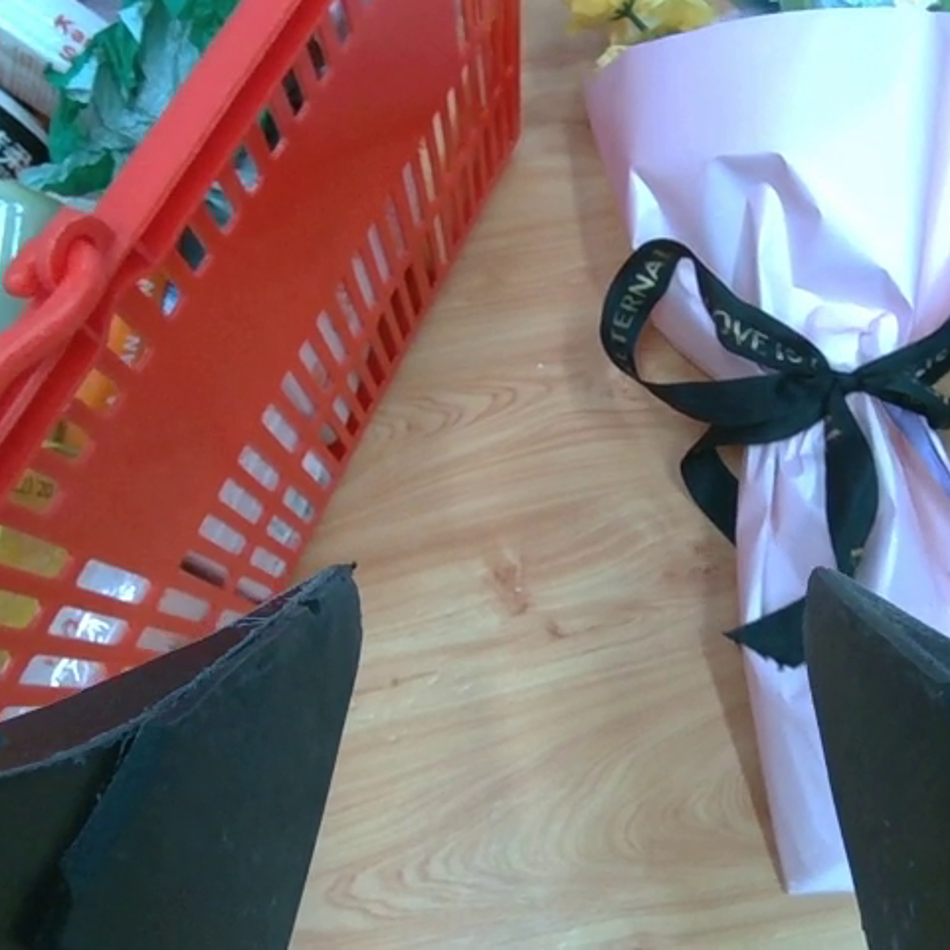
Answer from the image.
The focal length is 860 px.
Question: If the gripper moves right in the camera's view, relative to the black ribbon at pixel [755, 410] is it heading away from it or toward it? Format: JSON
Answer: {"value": "toward it"}

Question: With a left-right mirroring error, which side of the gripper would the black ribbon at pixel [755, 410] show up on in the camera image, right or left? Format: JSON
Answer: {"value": "left"}

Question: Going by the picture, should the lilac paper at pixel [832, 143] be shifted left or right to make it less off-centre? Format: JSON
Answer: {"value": "left"}

